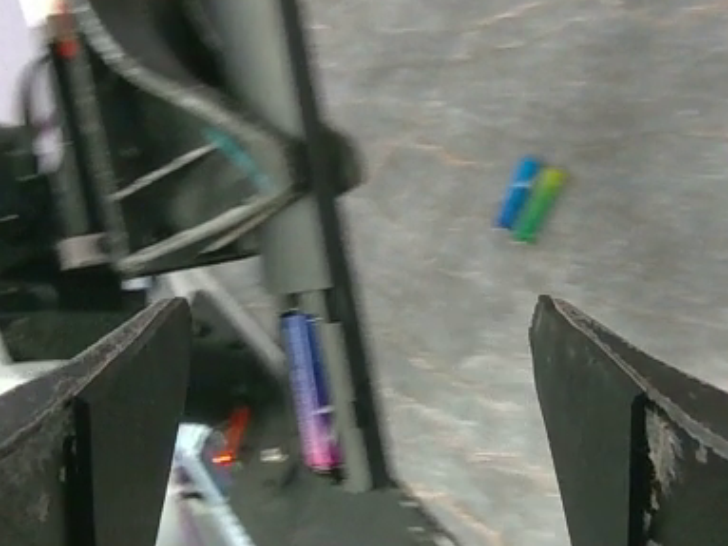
[request] Report the depth value at the surface at [132, 71]. Reply in plain English.
[reply] Looks like 0.222 m.
[request] What depth does the camera see the surface at [421, 10] at? Reply in plain English.
[reply] Maybe 0.507 m.
[request] i need the depth for the surface at [33, 345]
Reply in plain English.
[reply] Roughly 0.363 m from the viewpoint.
[request] For the surface at [213, 406] and the surface at [700, 510], which is farther from the camera? Reply in plain English.
[reply] The surface at [213, 406] lies farther out.
[request] Does the surface at [18, 215] fall at a range of less than 0.1 m from the camera? Yes or no?
[reply] no
